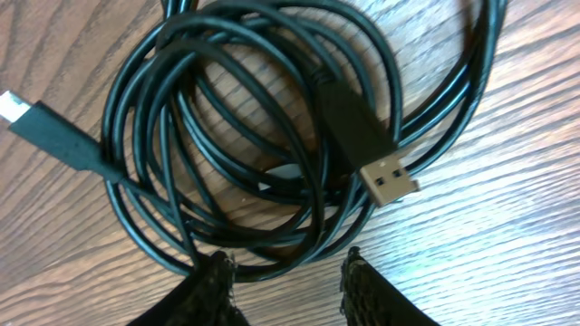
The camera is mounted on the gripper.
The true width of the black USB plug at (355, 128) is 15 mm.
